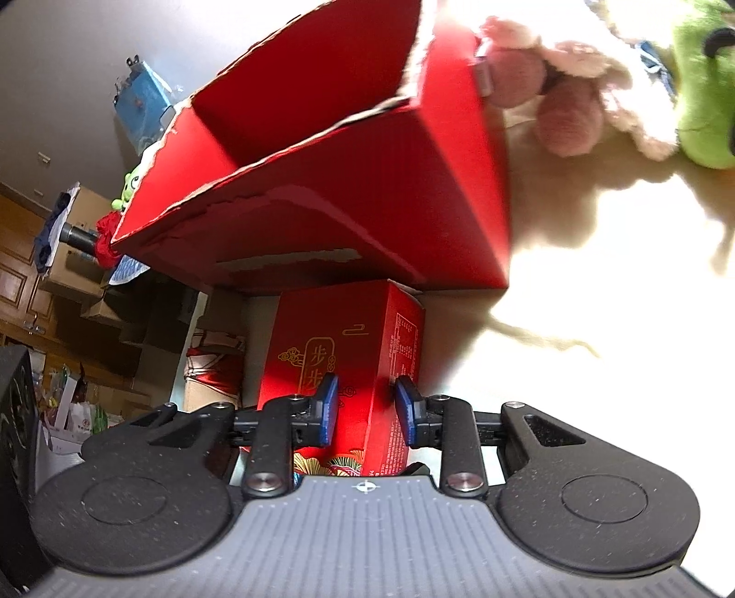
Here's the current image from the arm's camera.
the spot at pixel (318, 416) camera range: 9.8 cm
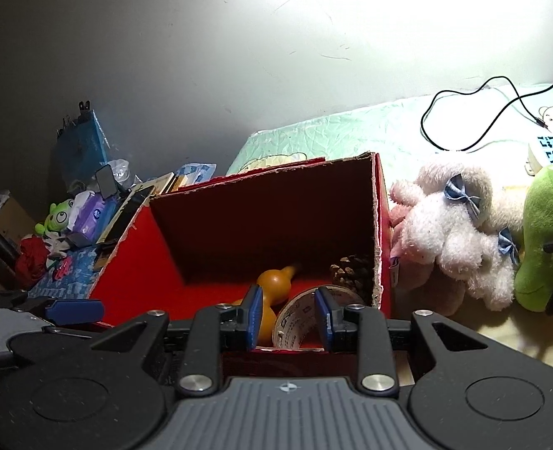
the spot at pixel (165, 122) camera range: 77.7 cm
